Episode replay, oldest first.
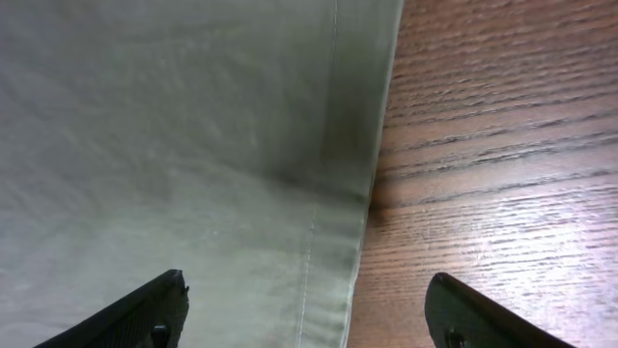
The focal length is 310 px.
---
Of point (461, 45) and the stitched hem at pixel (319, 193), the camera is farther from the stitched hem at pixel (319, 193).
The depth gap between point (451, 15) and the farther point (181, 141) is 2.6 cm.
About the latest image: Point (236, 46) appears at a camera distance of 10.5 cm.
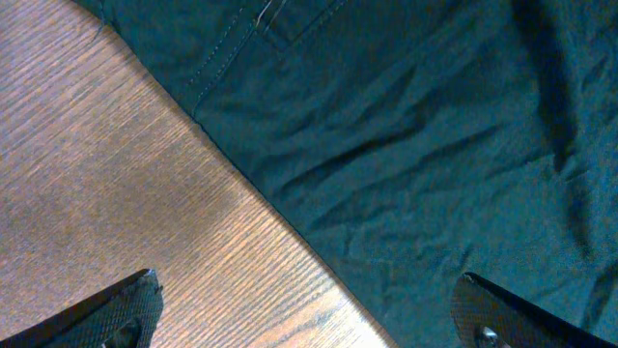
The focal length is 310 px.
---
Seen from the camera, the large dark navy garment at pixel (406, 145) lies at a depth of 20.3 cm.
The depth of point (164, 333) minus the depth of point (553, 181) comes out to -4.9 cm.
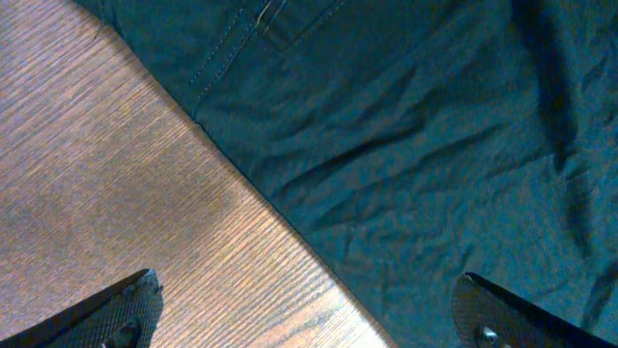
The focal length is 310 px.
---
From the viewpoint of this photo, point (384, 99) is 20.3 cm away.
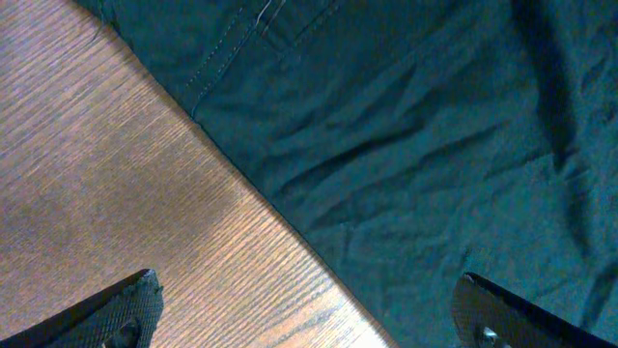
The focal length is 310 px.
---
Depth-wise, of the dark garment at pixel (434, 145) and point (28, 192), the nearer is point (28, 192).
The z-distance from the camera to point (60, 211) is 16.8 cm.
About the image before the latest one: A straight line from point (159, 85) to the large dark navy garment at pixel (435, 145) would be 17.5 cm long.
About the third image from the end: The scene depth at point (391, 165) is 20.0 cm.
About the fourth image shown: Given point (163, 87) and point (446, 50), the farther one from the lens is point (446, 50).
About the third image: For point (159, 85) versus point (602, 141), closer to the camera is point (159, 85).
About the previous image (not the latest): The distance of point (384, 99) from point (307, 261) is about 11.4 cm.
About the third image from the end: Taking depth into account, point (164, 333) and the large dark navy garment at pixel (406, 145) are 18.1 cm apart.
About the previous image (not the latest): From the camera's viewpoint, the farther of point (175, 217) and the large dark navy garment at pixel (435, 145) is the large dark navy garment at pixel (435, 145).
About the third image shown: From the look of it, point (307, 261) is 18.6 cm from the camera.
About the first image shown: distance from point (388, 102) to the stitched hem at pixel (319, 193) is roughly 4.1 cm
